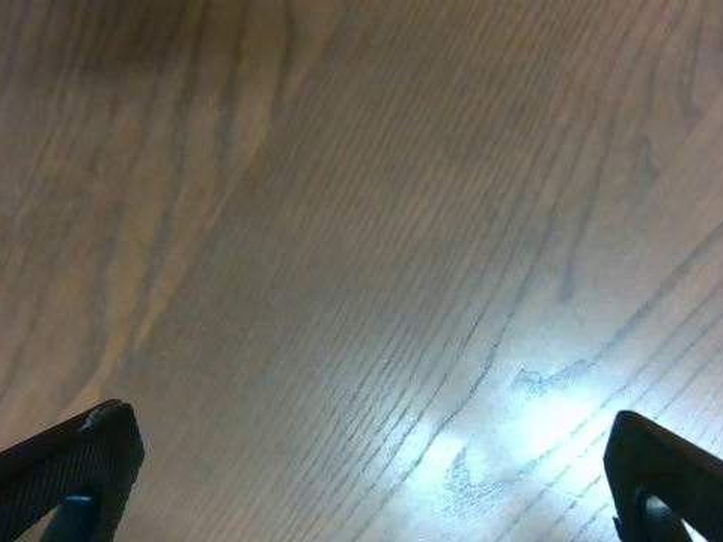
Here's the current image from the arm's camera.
(1) In this picture, how far from the camera is the spot at pixel [413, 487] in m?
Solution: Roughly 0.273 m
(2) What's the depth to the spot at pixel [187, 94] in m?
Solution: Roughly 0.237 m
(3) Taking depth into account, what's the distance between the spot at pixel [600, 318] and the spot at pixel [413, 487] in m?
Solution: Roughly 0.138 m
(4) If I drew a straight line from the spot at pixel [571, 163] to the spot at pixel [187, 94], how long would it be in m?
Solution: Roughly 0.194 m
(5) Distance of the spot at pixel [571, 163] from camera < 0.44 m?
Solution: Yes
(6) Distance between the spot at pixel [490, 249] and the spot at pixel [514, 44] please
I need it in m.
Solution: Roughly 0.101 m
(7) From this vantage point, how far off is the spot at pixel [600, 318] in m?
Solution: Roughly 0.259 m
(8) Check whether the distance from the camera to the spot at pixel [532, 396] exceeds 0.43 m.
Solution: No
